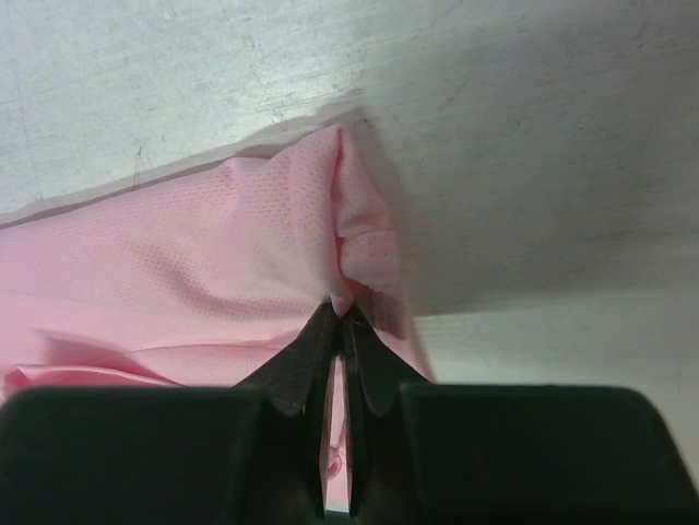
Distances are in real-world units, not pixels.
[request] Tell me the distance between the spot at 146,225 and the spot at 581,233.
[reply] approx. 12.1 centimetres
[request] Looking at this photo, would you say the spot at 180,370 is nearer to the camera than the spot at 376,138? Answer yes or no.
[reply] no
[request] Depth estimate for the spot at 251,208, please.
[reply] approx. 11.4 centimetres
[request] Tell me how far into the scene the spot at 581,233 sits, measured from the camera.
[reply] approx. 10.8 centimetres
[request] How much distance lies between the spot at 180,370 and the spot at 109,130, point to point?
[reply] approx. 10.1 centimetres
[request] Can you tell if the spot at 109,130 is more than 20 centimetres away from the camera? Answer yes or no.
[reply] no
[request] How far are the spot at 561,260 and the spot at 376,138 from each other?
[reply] approx. 6.0 centimetres
